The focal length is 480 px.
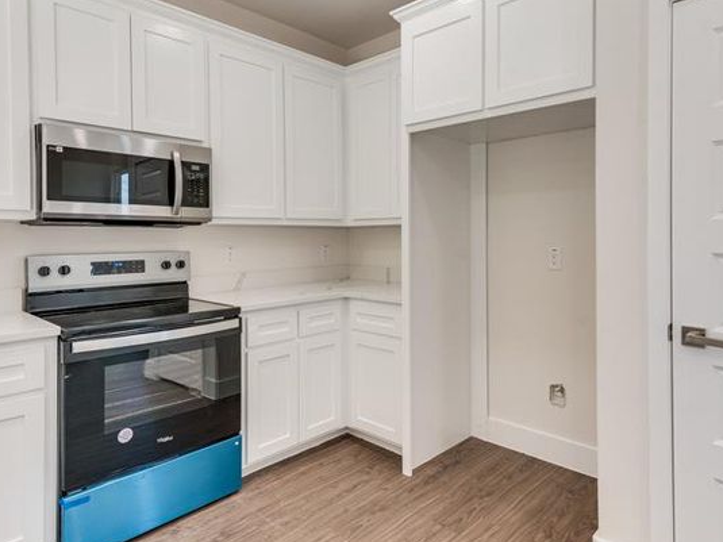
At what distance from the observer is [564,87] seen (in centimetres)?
197

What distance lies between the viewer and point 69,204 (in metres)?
2.20

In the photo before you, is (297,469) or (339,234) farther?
(339,234)

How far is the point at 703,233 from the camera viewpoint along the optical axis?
1610 mm

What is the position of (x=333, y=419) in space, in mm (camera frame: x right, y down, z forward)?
(-174, 927, 3144)

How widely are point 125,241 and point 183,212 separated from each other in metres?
0.43

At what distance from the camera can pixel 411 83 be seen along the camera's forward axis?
8.50 ft

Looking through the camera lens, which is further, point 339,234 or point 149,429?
point 339,234

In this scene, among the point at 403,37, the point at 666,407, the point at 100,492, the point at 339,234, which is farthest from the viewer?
the point at 339,234

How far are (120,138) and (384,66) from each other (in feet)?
5.58

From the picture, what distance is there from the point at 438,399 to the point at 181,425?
147 centimetres

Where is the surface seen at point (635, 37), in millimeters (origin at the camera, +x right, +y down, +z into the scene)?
(1036, -885, 1698)

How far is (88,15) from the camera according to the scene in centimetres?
223

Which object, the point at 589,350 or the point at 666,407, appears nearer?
the point at 666,407

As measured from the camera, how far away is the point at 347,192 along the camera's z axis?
11.2 feet

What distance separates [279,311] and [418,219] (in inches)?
38.2

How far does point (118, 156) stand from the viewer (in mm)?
2342

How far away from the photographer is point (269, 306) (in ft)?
8.94

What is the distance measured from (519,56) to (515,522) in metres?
2.20

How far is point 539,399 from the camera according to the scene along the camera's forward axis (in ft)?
9.76

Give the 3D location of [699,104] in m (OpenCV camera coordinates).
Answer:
(1.17, -0.58, 1.57)

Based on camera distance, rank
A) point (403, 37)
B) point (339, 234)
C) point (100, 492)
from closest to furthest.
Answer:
point (100, 492), point (403, 37), point (339, 234)

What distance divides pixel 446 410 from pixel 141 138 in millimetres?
2364
